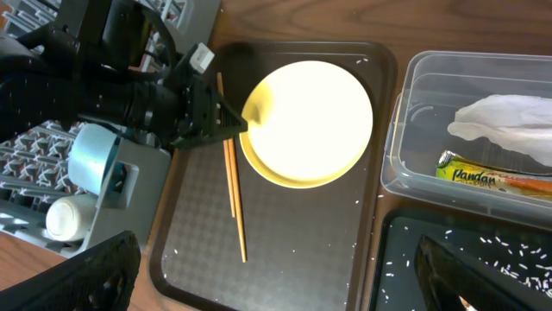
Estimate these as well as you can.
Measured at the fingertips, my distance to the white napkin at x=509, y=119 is 13 inches.
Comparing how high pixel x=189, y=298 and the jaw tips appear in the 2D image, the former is lower.
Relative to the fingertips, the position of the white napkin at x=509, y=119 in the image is higher.
